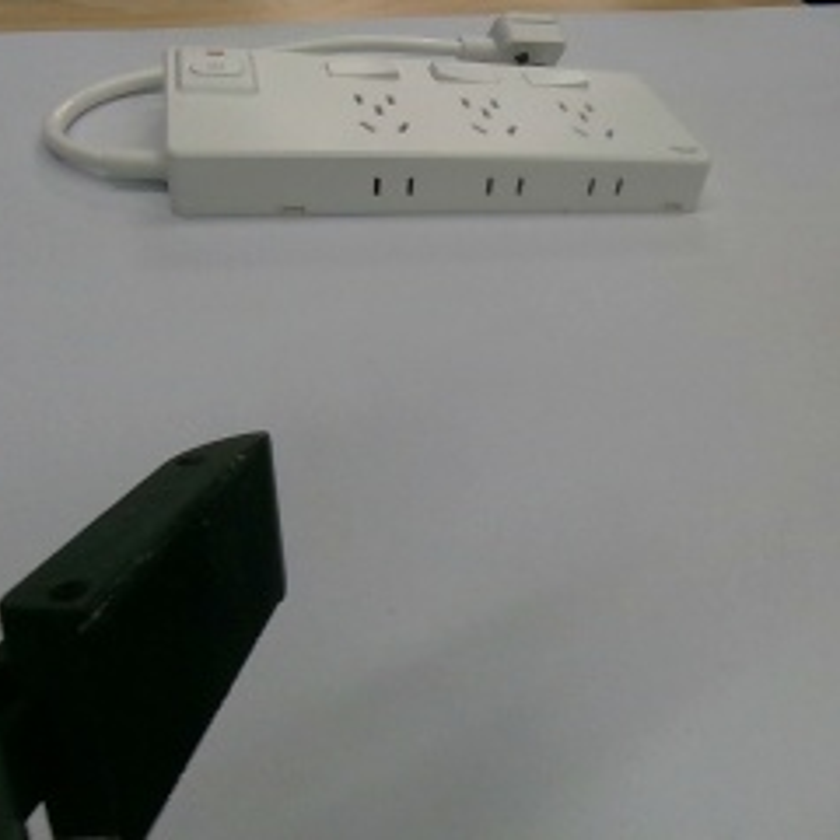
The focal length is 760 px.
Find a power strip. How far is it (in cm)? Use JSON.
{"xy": [306, 134], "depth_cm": 27.4}
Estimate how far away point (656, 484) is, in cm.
21.8
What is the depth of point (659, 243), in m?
0.312
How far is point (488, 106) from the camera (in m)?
0.315
